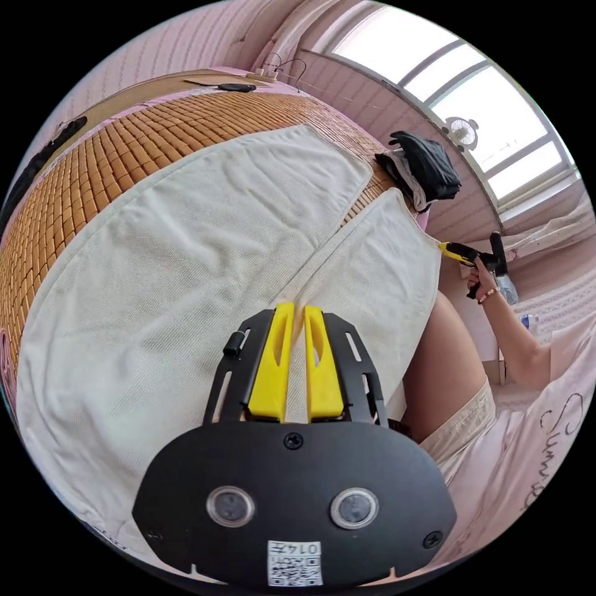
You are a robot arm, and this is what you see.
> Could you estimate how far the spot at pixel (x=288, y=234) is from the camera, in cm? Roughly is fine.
Approximately 20 cm.
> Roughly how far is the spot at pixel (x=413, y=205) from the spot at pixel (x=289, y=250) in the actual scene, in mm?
Approximately 515 mm.
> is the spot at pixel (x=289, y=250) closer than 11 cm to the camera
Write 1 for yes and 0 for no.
0
